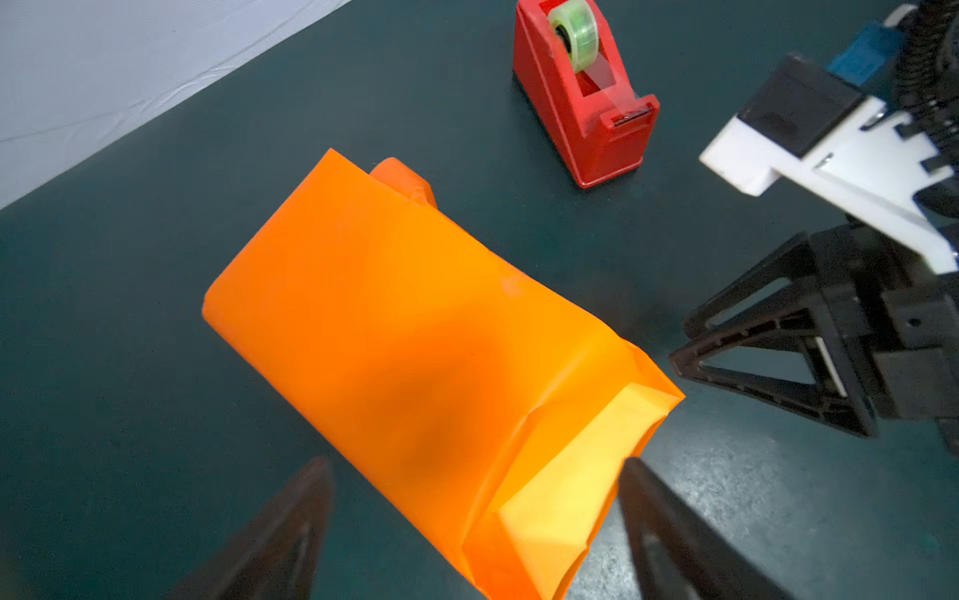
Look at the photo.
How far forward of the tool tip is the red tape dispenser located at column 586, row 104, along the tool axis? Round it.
0.23m in the pointing direction.
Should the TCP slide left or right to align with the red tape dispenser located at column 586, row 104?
I'd say right.
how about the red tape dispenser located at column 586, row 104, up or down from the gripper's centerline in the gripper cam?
Looks like up.
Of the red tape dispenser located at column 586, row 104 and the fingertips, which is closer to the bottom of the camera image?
The fingertips are closer to the bottom edge than the red tape dispenser located at column 586, row 104.
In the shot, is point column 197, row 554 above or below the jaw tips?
Point column 197, row 554 appears below the jaw tips in the shot.
